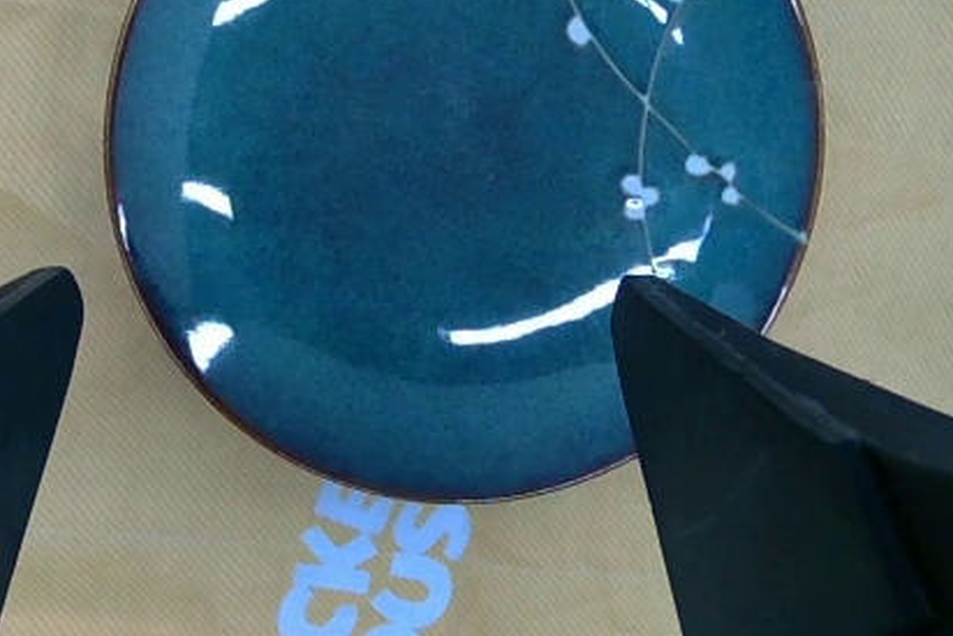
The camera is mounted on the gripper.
[request] Which side of the fingers is the plate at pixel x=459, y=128 on, and how far over?
A: right 3.0 centimeters
B: left 3.0 centimeters
[reply] A
[request] How far ahead of the fingertips is the plate, measured along the gripper's pointing direction?
A: 11.3 centimeters
B: 3.7 centimeters
C: 19.5 centimeters
D: 6.5 centimeters
[reply] A
